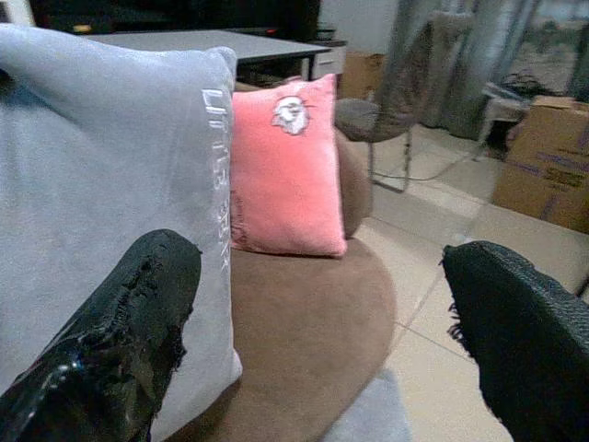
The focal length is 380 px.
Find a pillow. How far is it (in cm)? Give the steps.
Location: (285, 184)
Edge pixels: (277, 88), (289, 253)
Span in the image = √((289 − 277)² + (253 − 88)²) = 165 px
Actual span ≈ 34.3 cm
Depth = focal length × actual span ÷ span in the image = 380 × 34.3 ÷ 165 = 79.0 cm
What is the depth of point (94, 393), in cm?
5.8
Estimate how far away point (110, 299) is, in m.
0.07
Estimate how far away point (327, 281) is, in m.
0.76
